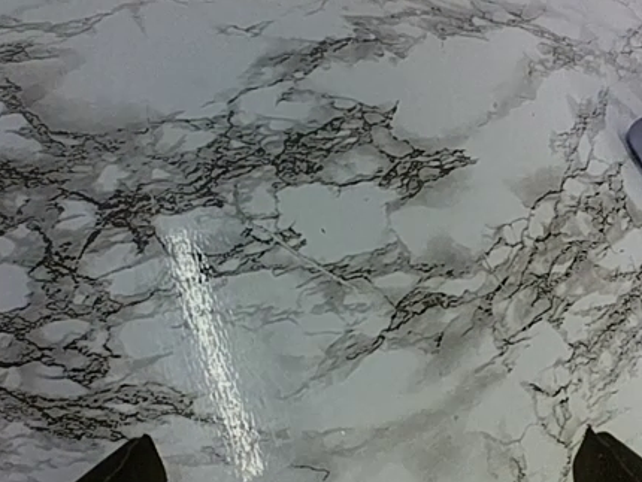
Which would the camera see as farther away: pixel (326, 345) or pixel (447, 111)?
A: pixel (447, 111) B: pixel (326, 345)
A
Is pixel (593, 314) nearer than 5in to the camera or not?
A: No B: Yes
A
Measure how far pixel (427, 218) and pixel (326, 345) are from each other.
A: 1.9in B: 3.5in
B
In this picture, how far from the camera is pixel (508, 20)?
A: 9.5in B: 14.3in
B
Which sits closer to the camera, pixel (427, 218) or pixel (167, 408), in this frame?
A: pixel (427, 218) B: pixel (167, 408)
B
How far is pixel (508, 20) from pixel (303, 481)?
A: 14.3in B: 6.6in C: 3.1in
A
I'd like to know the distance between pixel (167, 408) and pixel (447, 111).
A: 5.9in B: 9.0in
B
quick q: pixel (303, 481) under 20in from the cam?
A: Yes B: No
A
